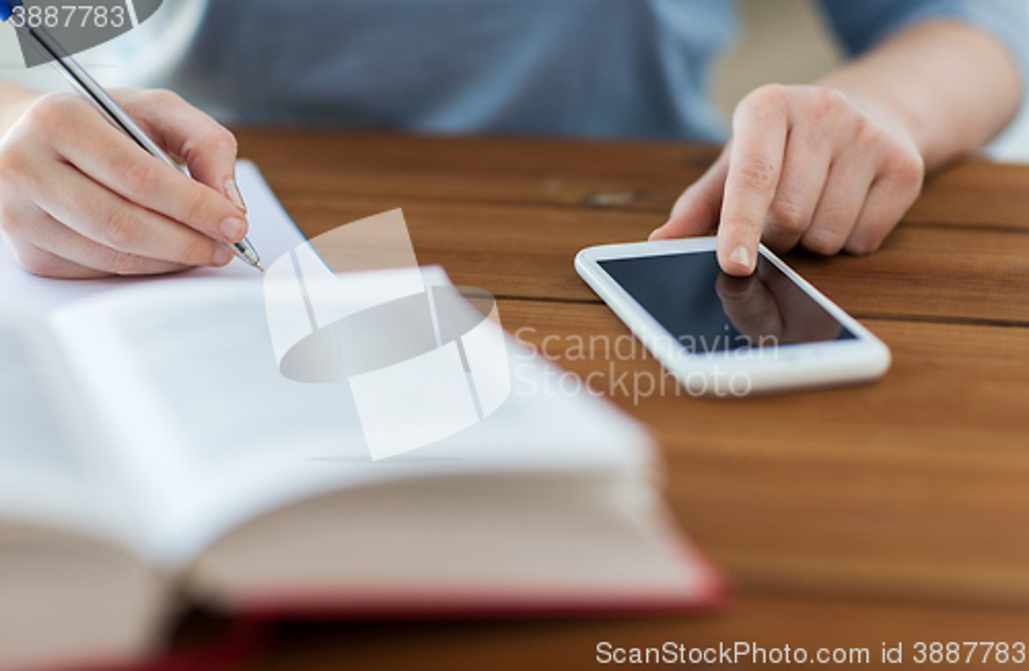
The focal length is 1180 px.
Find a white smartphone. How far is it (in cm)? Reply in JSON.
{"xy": [729, 320], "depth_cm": 37.2}
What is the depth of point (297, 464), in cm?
29.4
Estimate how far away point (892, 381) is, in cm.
35.4
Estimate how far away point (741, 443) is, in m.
0.322
